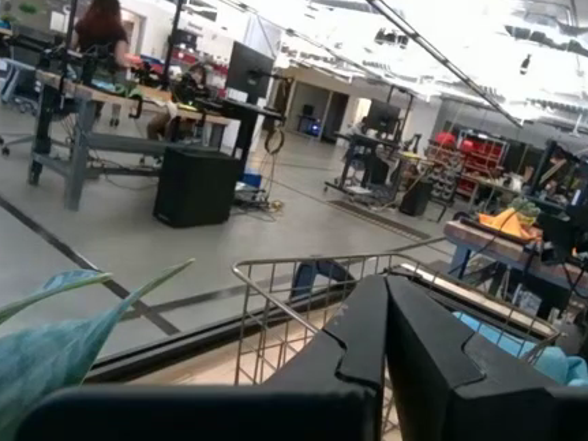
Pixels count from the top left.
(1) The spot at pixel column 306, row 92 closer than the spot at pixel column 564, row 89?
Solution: No
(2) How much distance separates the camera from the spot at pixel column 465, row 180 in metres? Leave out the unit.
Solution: 5.08
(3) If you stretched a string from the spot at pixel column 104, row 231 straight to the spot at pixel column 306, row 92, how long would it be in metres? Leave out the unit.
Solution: 3.38
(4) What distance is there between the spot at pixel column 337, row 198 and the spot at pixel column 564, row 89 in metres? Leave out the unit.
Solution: 2.86
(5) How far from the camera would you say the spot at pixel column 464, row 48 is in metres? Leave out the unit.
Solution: 4.89
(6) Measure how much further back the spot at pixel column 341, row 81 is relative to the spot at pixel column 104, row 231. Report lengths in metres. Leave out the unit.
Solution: 2.42
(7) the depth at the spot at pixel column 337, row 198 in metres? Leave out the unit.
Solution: 5.27
